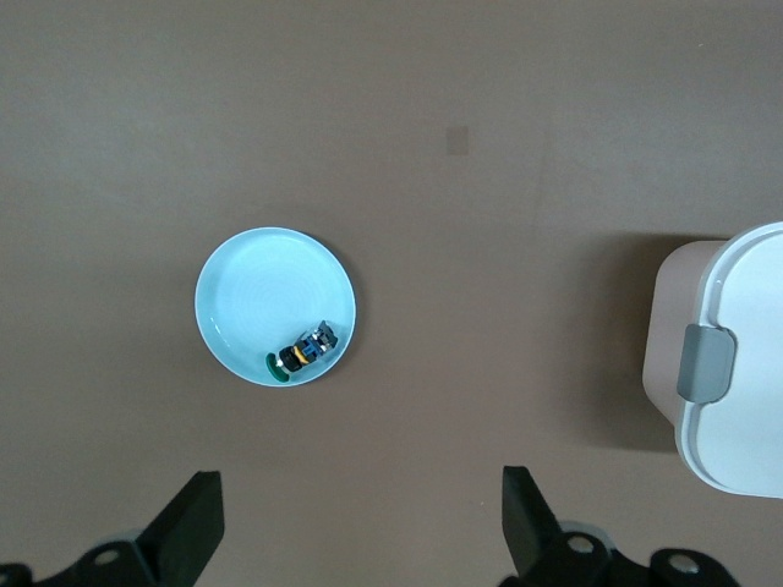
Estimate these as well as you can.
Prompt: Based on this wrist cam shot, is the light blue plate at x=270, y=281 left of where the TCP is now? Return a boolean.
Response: True

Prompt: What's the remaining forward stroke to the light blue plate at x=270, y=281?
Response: 38.8cm.

